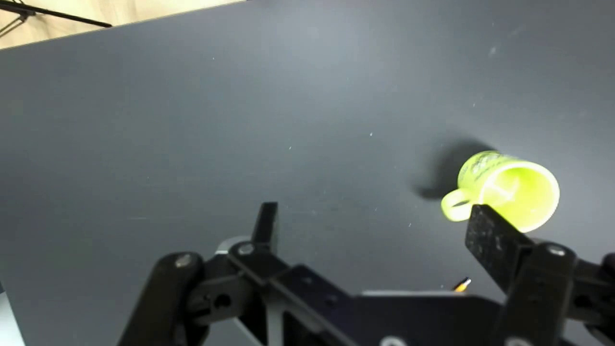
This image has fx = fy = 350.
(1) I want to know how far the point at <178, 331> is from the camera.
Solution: The point at <178, 331> lies at roughly 8.2 centimeters from the camera.
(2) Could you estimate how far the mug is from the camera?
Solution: The depth at the mug is 46.0 centimeters.
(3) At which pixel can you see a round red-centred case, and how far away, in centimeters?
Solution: I can't find the round red-centred case in this picture.
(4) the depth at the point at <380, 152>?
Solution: From the viewpoint of this photo, the point at <380, 152> is 51.7 centimeters away.
